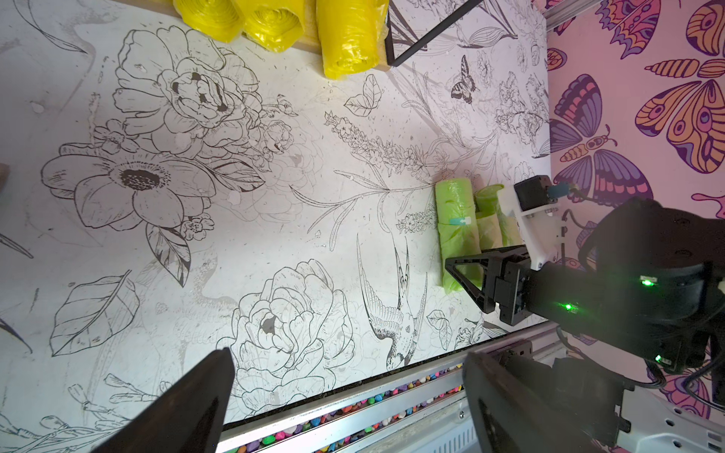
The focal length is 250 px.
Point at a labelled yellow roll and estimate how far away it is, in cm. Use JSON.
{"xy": [210, 16], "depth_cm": 19.7}
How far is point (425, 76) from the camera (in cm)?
38.5
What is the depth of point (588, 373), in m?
0.348
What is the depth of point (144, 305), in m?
0.189
